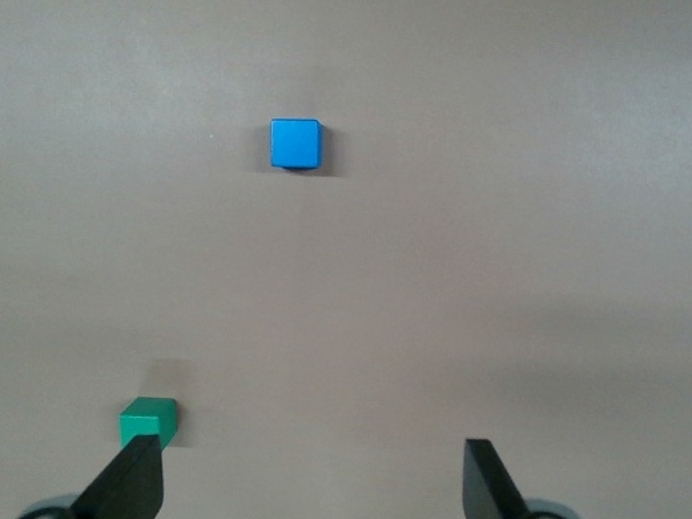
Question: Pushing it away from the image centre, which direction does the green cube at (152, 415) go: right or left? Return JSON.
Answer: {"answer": "left"}

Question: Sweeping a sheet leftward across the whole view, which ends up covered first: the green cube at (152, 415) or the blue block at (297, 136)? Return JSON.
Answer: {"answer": "the blue block"}

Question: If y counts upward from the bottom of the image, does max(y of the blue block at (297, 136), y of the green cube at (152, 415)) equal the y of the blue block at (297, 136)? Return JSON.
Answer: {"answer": "yes"}

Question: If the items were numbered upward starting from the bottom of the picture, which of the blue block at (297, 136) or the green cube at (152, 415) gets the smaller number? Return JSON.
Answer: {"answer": "the green cube"}

